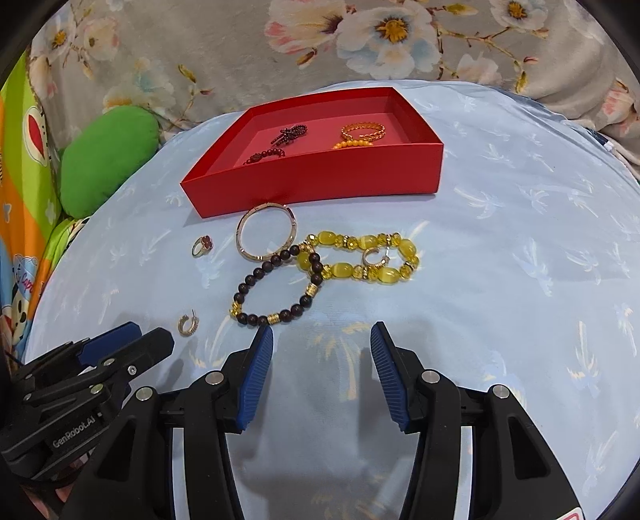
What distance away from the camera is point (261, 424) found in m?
0.117

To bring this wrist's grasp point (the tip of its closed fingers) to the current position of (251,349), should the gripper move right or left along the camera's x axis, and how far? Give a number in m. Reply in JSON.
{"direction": "left", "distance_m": 0.030}

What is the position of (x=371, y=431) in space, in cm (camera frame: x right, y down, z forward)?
(2.5, 8.2, 10.5)

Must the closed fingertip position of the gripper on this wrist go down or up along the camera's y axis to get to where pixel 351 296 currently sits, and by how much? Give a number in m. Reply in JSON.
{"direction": "up", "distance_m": 0.019}

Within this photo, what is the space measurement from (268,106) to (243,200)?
0.236 m

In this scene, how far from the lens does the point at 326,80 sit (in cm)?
44.0

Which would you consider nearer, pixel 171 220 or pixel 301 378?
pixel 301 378

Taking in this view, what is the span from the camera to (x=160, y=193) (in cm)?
31.0

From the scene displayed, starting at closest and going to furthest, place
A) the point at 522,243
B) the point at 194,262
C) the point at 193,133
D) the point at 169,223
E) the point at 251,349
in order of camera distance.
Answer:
the point at 251,349 < the point at 522,243 < the point at 194,262 < the point at 169,223 < the point at 193,133

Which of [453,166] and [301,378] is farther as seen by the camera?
[453,166]

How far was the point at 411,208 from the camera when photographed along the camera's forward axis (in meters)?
0.191

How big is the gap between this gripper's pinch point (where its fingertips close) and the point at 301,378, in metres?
0.028

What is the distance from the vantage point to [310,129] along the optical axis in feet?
1.091

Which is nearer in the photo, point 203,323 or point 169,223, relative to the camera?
point 203,323

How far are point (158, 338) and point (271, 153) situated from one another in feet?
0.870

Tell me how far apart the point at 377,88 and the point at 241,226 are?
302 millimetres

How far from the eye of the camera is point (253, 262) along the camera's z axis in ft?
0.621

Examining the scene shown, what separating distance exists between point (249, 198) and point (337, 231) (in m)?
0.091

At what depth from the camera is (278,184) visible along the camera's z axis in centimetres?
20.1

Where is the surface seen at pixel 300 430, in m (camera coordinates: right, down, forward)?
(-0.011, 0.086, 0.112)

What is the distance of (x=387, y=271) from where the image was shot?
0.510ft

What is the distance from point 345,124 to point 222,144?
179mm

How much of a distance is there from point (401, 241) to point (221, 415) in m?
0.151

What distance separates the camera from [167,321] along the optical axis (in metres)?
0.171

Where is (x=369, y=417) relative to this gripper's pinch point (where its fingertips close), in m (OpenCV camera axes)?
(0.023, 0.040, -0.020)

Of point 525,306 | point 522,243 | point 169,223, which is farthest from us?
point 169,223

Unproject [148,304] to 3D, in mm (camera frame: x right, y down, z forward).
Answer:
(-159, 32, 185)
